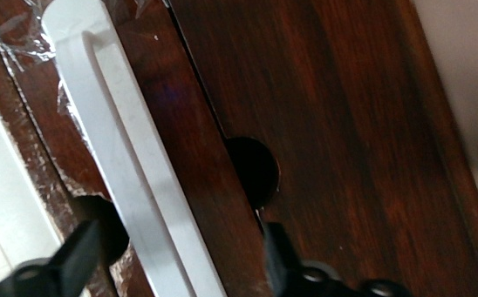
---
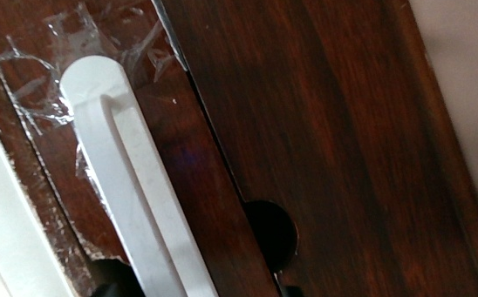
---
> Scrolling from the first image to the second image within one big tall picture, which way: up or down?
up
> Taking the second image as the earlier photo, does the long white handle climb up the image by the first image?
yes
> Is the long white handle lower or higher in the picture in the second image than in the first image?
lower
